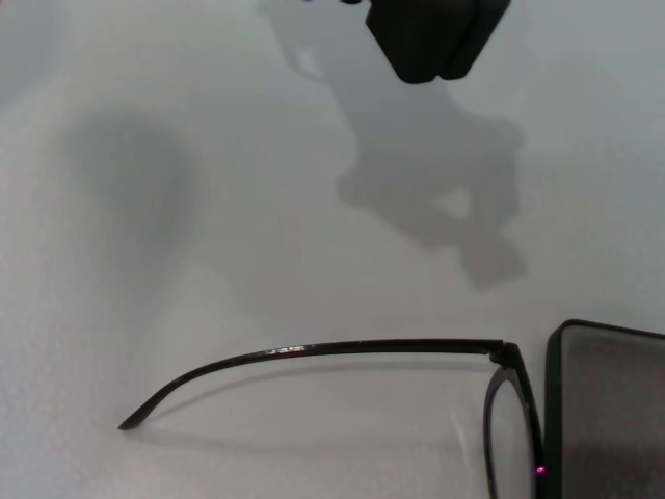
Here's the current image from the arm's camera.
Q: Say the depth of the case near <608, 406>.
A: The case near <608, 406> sits about 0.258 m away.
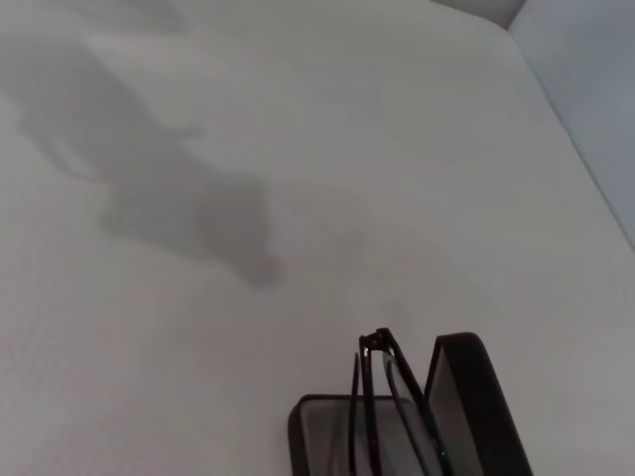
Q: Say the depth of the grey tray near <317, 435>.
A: The grey tray near <317, 435> sits about 0.271 m away.
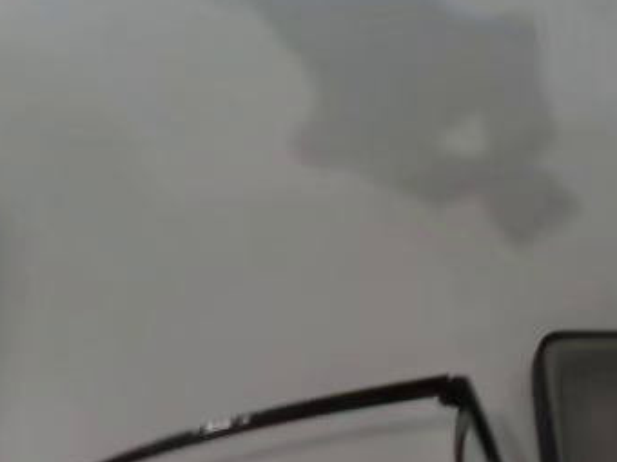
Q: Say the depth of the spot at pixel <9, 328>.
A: The spot at pixel <9, 328> sits about 0.343 m away.
